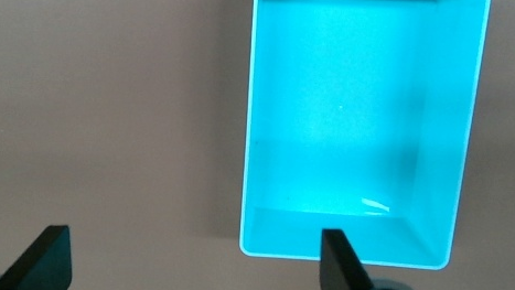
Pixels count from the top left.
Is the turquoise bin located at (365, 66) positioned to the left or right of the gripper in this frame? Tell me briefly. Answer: In this image, the turquoise bin located at (365, 66) sits on the gripper's right.
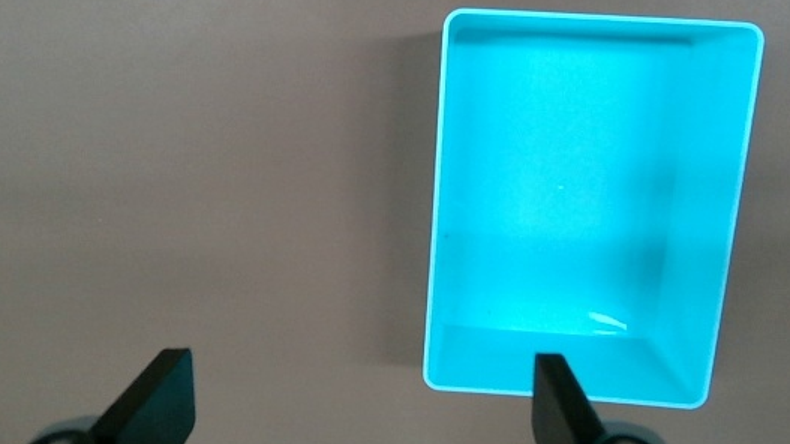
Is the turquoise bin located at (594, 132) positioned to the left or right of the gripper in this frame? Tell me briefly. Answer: In this image, the turquoise bin located at (594, 132) sits on the gripper's right.
